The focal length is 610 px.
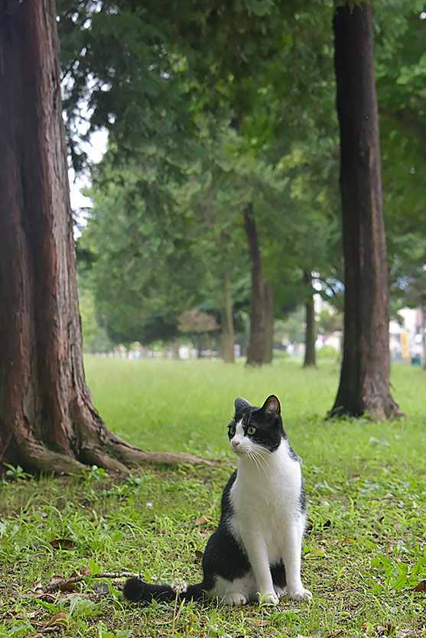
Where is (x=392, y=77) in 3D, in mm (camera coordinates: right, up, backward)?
(3786, 5092, -12736)

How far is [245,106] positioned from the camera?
11.4m

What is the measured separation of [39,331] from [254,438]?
3.40 meters

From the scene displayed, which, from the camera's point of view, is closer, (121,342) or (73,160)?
(73,160)

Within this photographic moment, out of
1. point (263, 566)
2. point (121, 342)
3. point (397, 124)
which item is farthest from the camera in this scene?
point (121, 342)

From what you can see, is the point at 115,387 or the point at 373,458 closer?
the point at 373,458

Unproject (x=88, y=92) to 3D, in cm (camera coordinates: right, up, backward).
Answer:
(-184, 333, -894)

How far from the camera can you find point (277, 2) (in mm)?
8925

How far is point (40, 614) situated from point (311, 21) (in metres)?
9.91

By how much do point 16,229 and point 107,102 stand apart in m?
3.90

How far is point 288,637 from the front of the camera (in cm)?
273

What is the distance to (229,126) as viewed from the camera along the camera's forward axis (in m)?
21.5

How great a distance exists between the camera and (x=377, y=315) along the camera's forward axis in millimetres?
9264

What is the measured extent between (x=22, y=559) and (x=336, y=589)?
6.28ft

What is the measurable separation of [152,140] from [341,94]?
309 cm

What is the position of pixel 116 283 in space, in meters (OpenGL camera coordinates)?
(-4.33, 1.58, -27.36)

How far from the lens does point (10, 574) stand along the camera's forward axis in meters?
3.60

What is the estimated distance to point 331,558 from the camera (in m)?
3.82

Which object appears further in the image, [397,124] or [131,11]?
[397,124]

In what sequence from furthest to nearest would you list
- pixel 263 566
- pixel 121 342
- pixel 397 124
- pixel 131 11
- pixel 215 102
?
pixel 121 342, pixel 397 124, pixel 215 102, pixel 131 11, pixel 263 566

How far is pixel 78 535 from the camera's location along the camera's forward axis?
4.14 meters

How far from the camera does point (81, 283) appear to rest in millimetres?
32996

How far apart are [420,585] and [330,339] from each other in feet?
204
